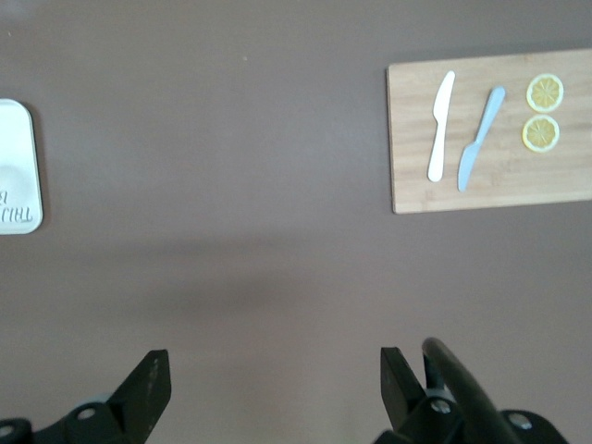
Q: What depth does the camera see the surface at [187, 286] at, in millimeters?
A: Around 617 millimeters.
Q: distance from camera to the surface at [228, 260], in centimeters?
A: Around 61 centimeters.
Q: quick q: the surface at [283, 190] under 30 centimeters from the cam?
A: No.
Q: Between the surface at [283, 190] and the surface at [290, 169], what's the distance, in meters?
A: Around 0.04 meters.
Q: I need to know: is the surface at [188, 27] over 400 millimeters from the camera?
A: Yes.
